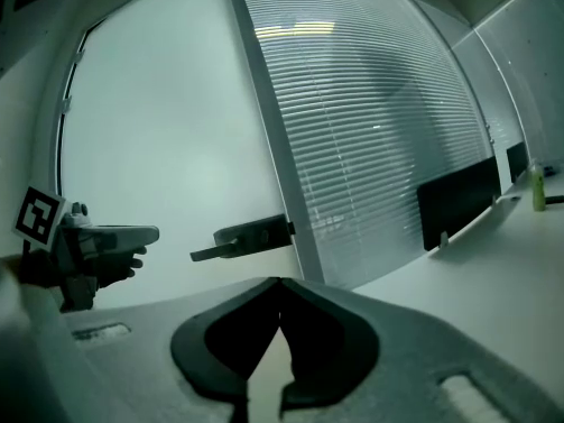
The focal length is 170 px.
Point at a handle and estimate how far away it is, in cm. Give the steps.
Location: (247, 235)
Edges: (237, 225), (244, 255)
Span in pixels = sqrt((244 - 237)^2 + (255 - 225)^2) = 31 px
True span ≈ 6.8 cm
Depth = focal length * true span / span in pixels = 170 * 6.8 / 31 = 37.3 cm
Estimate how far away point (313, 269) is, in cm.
45.3
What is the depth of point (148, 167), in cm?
42.8
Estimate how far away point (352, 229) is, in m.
0.474
